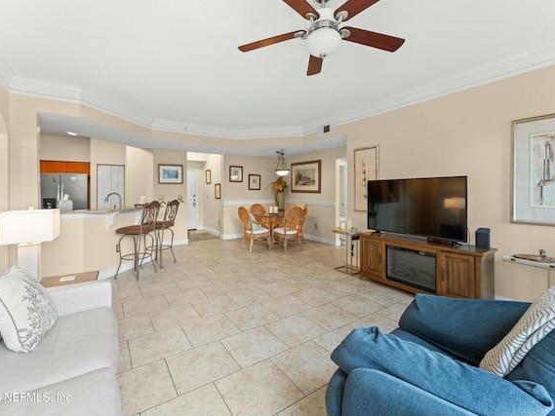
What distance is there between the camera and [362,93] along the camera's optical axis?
3771 millimetres

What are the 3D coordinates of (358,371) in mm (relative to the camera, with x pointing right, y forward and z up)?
(291, 945, -590)

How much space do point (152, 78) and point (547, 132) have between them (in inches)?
171

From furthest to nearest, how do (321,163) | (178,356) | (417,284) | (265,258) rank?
1. (321,163)
2. (265,258)
3. (417,284)
4. (178,356)

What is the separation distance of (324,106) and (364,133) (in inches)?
31.7

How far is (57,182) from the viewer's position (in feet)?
18.1

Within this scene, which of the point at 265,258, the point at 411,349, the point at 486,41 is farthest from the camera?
the point at 265,258

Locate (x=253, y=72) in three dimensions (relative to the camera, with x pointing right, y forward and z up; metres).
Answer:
(-0.29, 3.12, 1.61)

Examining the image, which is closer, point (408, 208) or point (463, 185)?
point (463, 185)

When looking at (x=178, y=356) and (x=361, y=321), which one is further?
(x=361, y=321)

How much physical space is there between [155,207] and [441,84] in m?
4.25

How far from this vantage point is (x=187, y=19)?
7.10 ft

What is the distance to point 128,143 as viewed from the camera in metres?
5.58

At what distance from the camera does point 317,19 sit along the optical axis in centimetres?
176

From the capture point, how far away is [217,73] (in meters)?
3.13

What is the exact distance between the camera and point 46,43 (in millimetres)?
2501

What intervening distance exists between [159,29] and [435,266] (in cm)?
371

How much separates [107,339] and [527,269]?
3.88 meters

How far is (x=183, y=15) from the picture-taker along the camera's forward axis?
2102mm

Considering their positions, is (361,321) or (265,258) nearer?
(361,321)

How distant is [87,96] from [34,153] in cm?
101

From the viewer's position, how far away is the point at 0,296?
55.1 inches

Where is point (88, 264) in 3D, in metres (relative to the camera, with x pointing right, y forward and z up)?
(-2.71, 3.75, -0.81)
